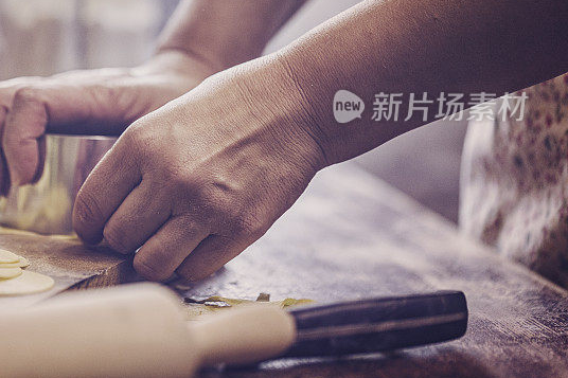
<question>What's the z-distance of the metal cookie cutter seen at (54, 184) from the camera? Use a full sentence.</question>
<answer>Looking through the camera, the metal cookie cutter seen at (54, 184) is about 21.9 in away.</answer>
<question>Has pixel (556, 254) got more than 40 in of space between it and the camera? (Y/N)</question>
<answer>N</answer>
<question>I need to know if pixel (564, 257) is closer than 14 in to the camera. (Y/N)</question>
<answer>N</answer>
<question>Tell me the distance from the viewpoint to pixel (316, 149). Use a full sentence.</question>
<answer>The camera's distance to pixel (316, 149) comes out to 19.7 in.</answer>
